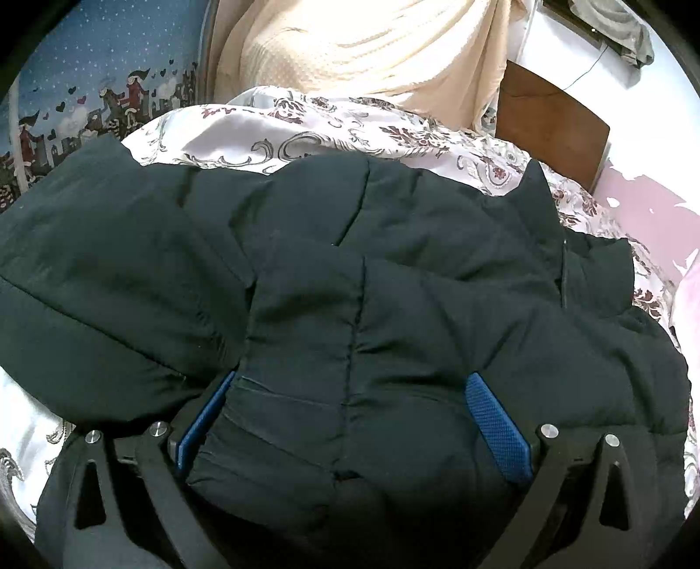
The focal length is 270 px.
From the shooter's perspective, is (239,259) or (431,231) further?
(431,231)

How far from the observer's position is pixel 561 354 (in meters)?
0.127

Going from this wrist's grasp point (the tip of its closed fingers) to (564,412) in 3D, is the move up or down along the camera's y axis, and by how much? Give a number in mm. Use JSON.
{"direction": "down", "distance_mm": 29}

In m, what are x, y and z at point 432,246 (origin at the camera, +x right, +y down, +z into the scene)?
(0.048, -0.029, 0.154)

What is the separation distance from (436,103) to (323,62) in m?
0.464

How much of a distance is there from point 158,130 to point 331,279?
35.6cm

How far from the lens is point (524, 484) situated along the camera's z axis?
50 mm

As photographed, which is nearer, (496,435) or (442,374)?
(496,435)

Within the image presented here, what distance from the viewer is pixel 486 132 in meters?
1.029

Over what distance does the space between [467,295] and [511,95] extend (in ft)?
4.746

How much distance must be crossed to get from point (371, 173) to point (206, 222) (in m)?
0.126

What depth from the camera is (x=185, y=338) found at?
0.325 feet

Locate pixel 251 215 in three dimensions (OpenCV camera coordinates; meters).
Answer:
(-0.059, -0.047, 0.148)

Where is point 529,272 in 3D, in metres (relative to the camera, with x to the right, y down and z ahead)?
(0.132, -0.017, 0.168)

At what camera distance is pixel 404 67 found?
70.1 centimetres

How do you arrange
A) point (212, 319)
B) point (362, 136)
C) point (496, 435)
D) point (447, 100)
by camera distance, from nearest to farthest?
point (496, 435), point (212, 319), point (362, 136), point (447, 100)

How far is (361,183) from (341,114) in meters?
0.351

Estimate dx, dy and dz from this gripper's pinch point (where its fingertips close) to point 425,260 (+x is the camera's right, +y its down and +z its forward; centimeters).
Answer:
(4.0, -5.6, 1.9)

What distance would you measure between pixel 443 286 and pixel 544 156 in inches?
58.73

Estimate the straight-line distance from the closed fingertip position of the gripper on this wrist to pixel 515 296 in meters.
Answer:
0.110

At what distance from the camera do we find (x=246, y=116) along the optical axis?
24.0cm

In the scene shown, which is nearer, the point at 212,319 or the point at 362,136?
the point at 212,319

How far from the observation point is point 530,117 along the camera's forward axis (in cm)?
92.1

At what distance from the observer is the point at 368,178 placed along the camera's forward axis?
0.188 m

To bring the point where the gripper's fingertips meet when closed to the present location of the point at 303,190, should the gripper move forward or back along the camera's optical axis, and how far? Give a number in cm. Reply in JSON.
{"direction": "forward", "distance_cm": 3.7}

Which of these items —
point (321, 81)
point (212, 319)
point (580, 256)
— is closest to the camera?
point (212, 319)

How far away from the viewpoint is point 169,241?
11.2cm
